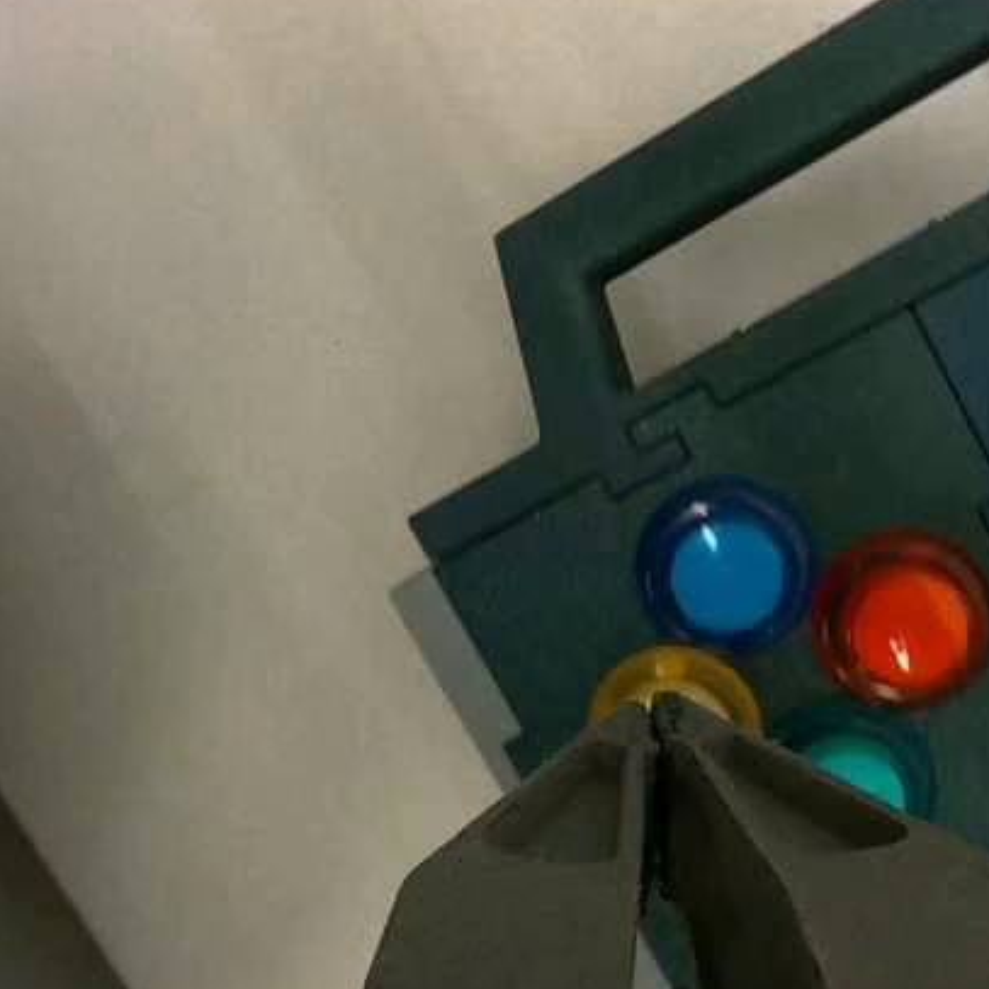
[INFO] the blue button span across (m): 0.03
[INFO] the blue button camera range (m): 0.19
